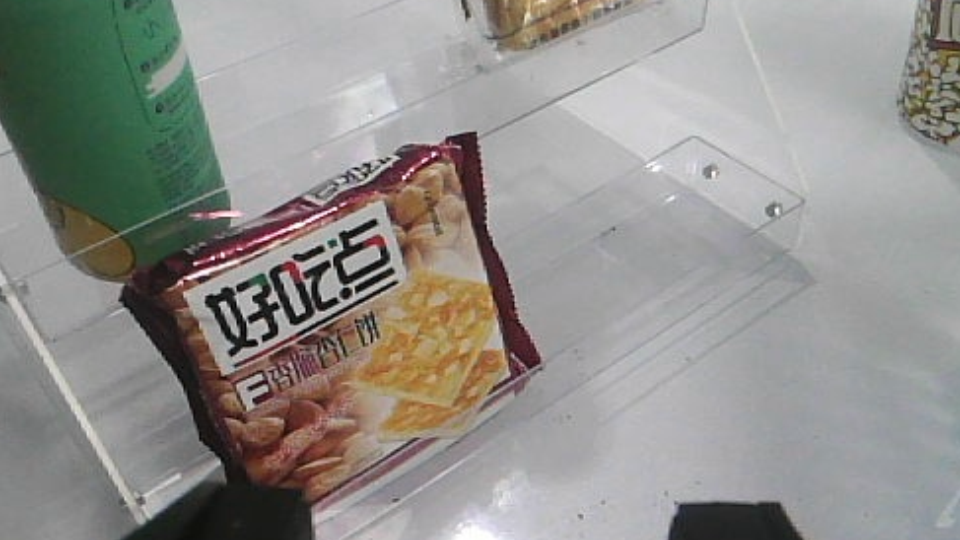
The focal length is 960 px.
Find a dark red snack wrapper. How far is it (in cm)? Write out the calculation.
Location: (338, 336)
Opposite edges: (192, 408), (498, 258)
Size in pixels = √((498 − 192)² + (408 − 258)²) = 341 px
Real size ≈ 13.4 cm
Distance = focal length × real size ÷ size in pixels = 960 × 13.4 ÷ 341 = 37.7 cm
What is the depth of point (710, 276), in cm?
50.1
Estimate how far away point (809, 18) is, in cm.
68.0
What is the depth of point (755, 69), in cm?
63.7
